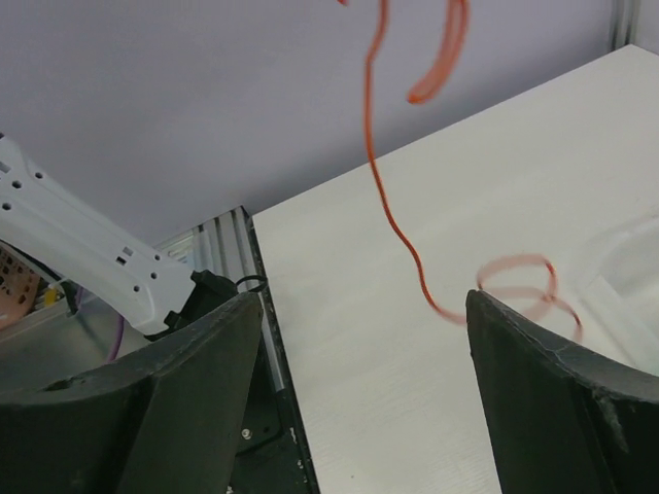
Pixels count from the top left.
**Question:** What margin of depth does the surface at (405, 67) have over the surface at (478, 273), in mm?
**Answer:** about 173 millimetres

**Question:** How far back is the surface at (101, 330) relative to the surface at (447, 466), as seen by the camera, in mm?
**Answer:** about 281 millimetres

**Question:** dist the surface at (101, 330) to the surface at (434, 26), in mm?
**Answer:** about 666 millimetres

